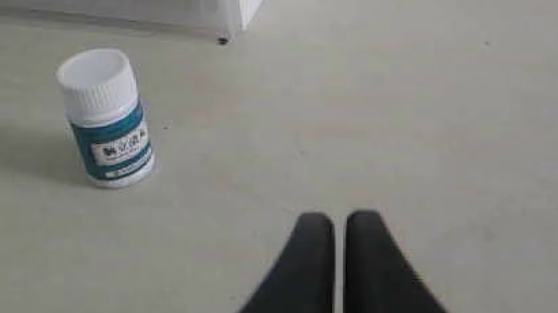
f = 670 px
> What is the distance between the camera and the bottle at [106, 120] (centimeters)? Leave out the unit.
34.7
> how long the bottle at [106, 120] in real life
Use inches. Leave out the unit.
3.0
